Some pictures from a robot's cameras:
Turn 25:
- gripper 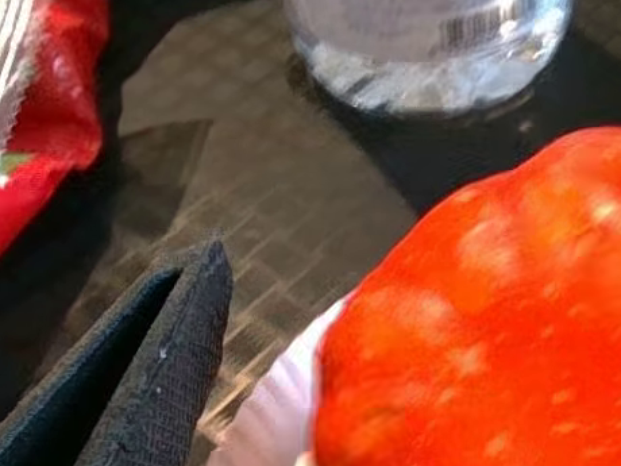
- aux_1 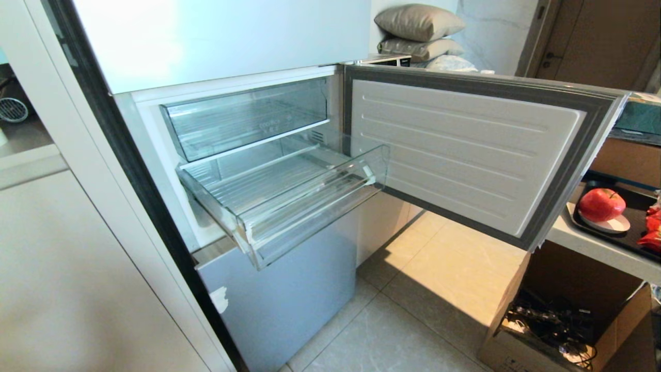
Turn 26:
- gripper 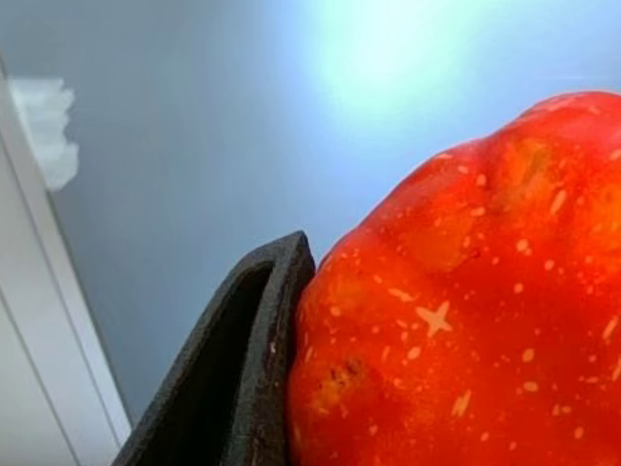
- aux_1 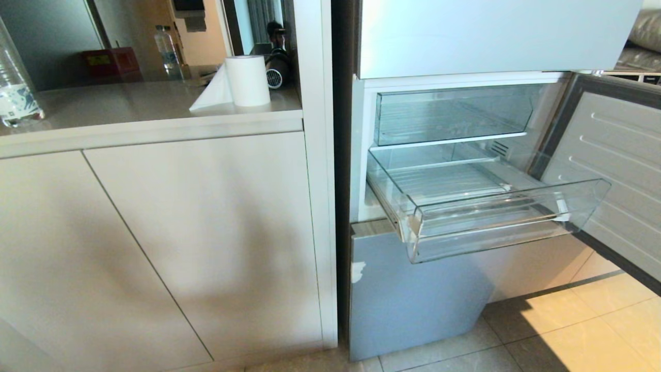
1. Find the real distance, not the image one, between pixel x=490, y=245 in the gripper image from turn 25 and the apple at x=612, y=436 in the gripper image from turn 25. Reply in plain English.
Around 3.2 centimeters.
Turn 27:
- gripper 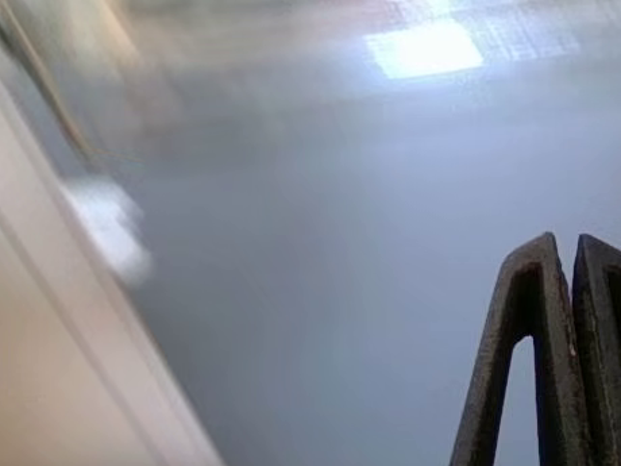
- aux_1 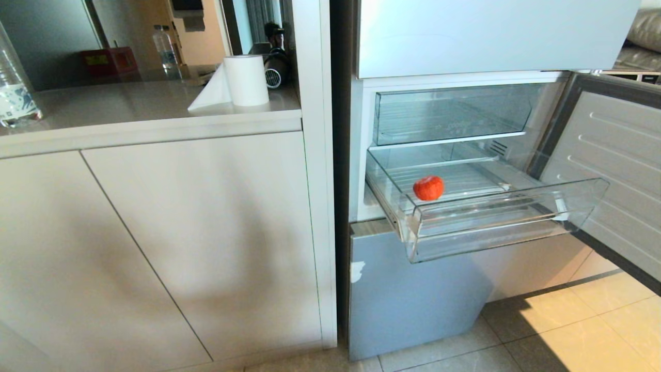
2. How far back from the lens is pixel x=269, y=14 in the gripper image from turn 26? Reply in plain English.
Maybe 63.6 centimeters.
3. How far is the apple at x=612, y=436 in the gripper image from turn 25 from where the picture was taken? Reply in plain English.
About 8.8 centimeters.
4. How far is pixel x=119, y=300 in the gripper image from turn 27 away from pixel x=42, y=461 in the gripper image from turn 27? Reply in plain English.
Approximately 30.6 centimeters.
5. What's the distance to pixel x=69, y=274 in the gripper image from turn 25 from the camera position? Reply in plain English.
Somewhere near 20.6 centimeters.
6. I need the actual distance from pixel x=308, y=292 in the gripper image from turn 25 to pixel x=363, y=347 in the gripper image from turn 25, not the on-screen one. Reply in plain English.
Approximately 7.9 centimeters.
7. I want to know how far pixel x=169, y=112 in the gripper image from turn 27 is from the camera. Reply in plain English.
Roughly 62.1 centimeters.
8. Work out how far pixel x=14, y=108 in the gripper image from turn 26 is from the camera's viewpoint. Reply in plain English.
Roughly 67.4 centimeters from the viewpoint.
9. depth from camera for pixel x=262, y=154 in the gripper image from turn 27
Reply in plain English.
Roughly 64.9 centimeters from the viewpoint.
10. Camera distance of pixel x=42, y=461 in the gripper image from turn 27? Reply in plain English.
It's 107.5 centimeters away.
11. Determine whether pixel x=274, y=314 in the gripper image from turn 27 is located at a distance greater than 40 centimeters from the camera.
yes
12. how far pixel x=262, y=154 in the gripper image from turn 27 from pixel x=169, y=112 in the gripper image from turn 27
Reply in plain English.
About 6.9 centimeters apart.
